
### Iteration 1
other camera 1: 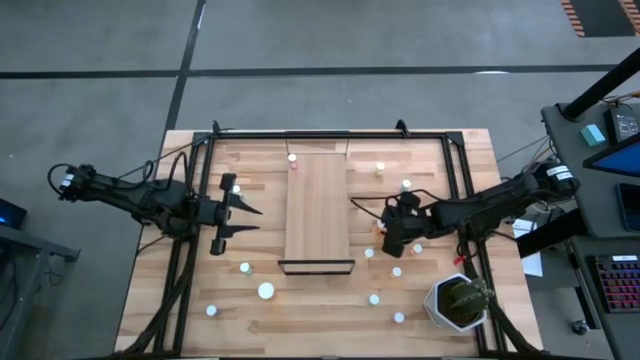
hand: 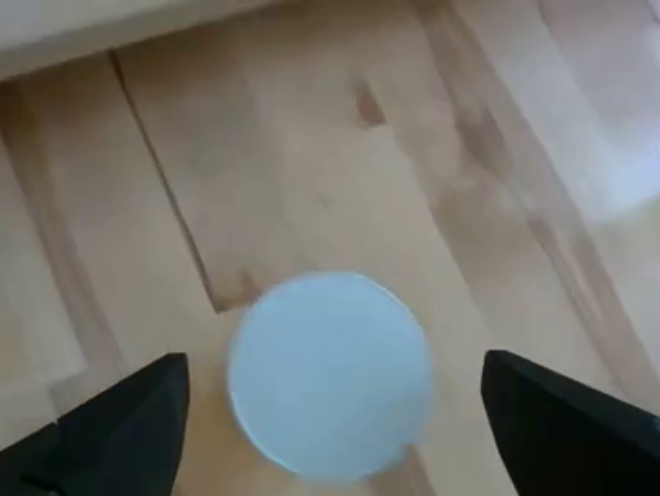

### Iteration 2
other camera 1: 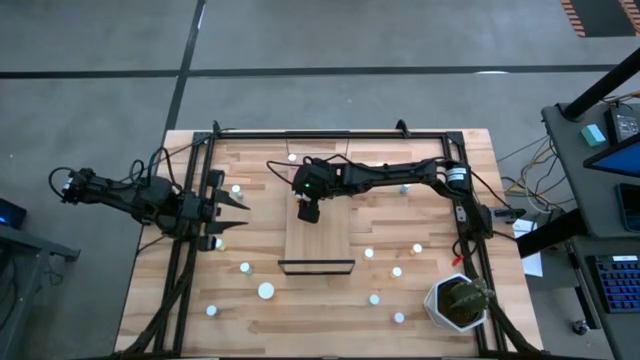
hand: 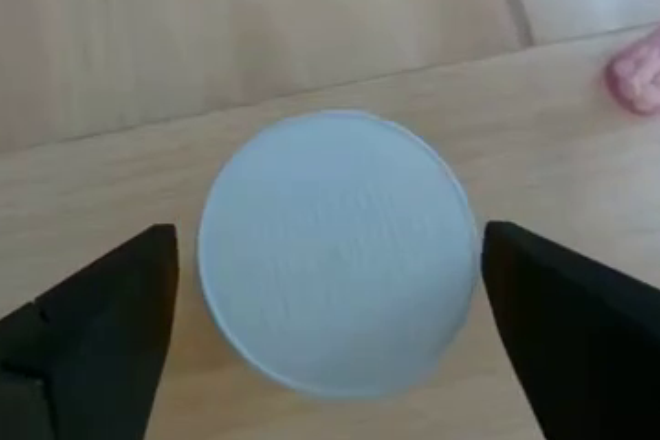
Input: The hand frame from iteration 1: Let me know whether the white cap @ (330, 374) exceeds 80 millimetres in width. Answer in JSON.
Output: {"answer": false}
